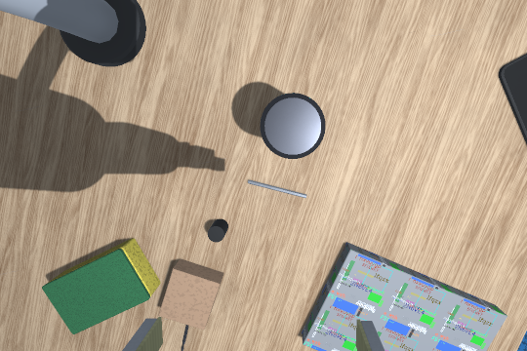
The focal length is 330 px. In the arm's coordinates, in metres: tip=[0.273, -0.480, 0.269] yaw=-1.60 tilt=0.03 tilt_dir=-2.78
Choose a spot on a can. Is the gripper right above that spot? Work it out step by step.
Can: pixel (293, 126)
Spot straight below the gripper: (277, 177)
Gap right in the image ≈ 0.016 m
Gap up in the image ≈ 0.065 m
Image right, in the arm's axes = (cos(yaw), sin(yaw)) = (cos(-1.60), sin(-1.60)) = (-0.029, -1.000)
Image up, in the arm's axes = (-sin(yaw), cos(yaw)) = (1.000, -0.029)
Move = gap right × image right + gap up × image up = 0.016 × (-0.029, -1.000) + 0.065 × (1.000, -0.029) = (0.065, -0.018) m
Target = tip + move = (0.273, -0.480) + (0.065, -0.018) = (0.338, -0.498) m
Distance to move = √(0.065² + (-0.018)²) = 0.067 m
Lined up (within 0.02 m)? 0.067 ≥ 0.02, so no
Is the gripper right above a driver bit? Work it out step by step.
Driver bit: pixel (276, 188)
Spot straight below the gripper: (277, 177)
Gap right in the image ≈ -0.001 m
Gap up in the image ≈ -0.013 m
Image right, in the arm's axes = (cos(yaw), sin(yaw)) = (cos(-1.60), sin(-1.60)) = (-0.029, -1.000)
Image up, in the arm's axes = (-sin(yaw), cos(yaw)) = (1.000, -0.029)
Move = gap right × image right + gap up × image up = -0.001 × (-0.029, -1.000) + (-0.013) × (1.000, -0.029) = (-0.013, 0.001) m
Target = tip + move = (0.273, -0.480) + (-0.013, 0.001) = (0.260, -0.479) m
Distance to move = √((-0.013)² + 0.001²) = 0.013 m
Lined up (within 0.02 m)? 0.013 < 0.02, so yes
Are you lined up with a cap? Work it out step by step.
Cap: pixel (218, 230)
Spot straight below the gripper: (277, 177)
Gap right in the image ≈ -0.069 m
Gap up in the image ≈ -0.058 m
Image right, in the arm's axes = (cos(yaw), sin(yaw)) = (cos(-1.60), sin(-1.60)) = (-0.029, -1.000)
Image up, in the arm's axes = (-sin(yaw), cos(yaw)) = (1.000, -0.029)
Move = gap right × image right + gap up × image up = -0.069 × (-0.029, -1.000) + (-0.058) × (1.000, -0.029) = (-0.056, 0.071) m
Target = tip + move = (0.273, -0.480) + (-0.056, 0.071) = (0.217, -0.409) m
Distance to move = √((-0.056)² + 0.071²) = 0.090 m
Lined up (within 0.02 m)? 0.090 ≥ 0.02, so no
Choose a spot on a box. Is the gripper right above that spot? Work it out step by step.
Box: pixel (190, 293)
Spot straight below the gripper: (277, 177)
Gap right in the image ≈ -0.105 m
Gap up in the image ≈ -0.138 m
Image right, in the arm's axes = (cos(yaw), sin(yaw)) = (cos(-1.60), sin(-1.60)) = (-0.029, -1.000)
Image up, in the arm's axes = (-sin(yaw), cos(yaw)) = (1.000, -0.029)
Move = gap right × image right + gap up × image up = -0.105 × (-0.029, -1.000) + (-0.138) × (1.000, -0.029) = (-0.135, 0.109) m
Target = tip + move = (0.273, -0.480) + (-0.135, 0.109) = (0.138, -0.371) m
Distance to move = √((-0.135)² + 0.109²) = 0.174 m
Lined up (within 0.02 m)? 0.174 ≥ 0.02, so no
